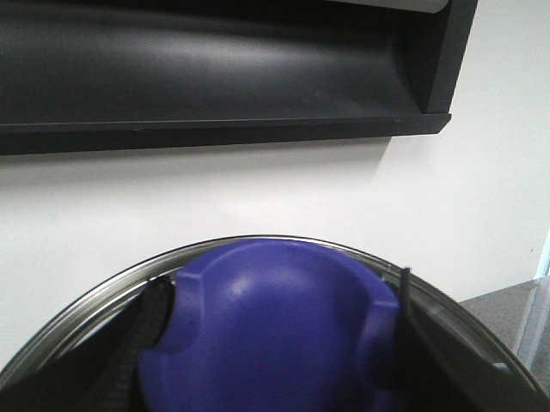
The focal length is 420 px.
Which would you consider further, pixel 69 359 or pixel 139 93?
pixel 139 93

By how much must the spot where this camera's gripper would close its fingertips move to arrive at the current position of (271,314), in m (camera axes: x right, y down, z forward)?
(0.000, -0.001, -0.007)

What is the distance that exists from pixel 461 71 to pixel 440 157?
107 millimetres

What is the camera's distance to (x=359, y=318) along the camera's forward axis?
0.104 metres

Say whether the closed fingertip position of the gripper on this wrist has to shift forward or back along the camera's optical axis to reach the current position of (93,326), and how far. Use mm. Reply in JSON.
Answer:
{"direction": "forward", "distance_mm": 26}

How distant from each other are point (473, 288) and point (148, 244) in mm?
528

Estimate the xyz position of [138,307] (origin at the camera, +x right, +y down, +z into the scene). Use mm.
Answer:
(-29, 25, 91)

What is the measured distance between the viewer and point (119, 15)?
31.8 centimetres

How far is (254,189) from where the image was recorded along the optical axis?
1.444ft

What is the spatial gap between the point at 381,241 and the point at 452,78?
0.223 metres

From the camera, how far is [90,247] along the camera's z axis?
37.9 cm

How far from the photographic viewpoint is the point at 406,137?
0.510 meters

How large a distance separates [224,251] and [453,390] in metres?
0.062

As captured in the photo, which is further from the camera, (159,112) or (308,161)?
(308,161)

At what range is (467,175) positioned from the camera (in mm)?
580

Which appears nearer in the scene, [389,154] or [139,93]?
[139,93]

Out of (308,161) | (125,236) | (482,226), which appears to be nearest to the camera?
(125,236)

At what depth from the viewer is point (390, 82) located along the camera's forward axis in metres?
0.432

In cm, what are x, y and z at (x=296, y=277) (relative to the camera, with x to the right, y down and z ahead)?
(0.6, 2.4, 11.4)

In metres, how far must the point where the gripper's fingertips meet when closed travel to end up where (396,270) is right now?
0.068

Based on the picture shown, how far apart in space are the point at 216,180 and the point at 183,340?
325 millimetres

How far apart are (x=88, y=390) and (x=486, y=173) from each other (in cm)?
62.5

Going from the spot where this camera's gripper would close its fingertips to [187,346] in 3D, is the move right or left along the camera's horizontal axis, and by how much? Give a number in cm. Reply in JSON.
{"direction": "left", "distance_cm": 1.9}

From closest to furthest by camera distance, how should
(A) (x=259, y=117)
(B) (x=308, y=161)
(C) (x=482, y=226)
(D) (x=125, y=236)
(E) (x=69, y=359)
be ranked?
1. (E) (x=69, y=359)
2. (A) (x=259, y=117)
3. (D) (x=125, y=236)
4. (B) (x=308, y=161)
5. (C) (x=482, y=226)

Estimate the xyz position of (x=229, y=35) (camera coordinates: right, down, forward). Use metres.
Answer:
(-0.039, -0.130, 0.360)

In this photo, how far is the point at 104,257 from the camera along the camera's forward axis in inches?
15.24

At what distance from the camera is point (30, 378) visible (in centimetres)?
6.7
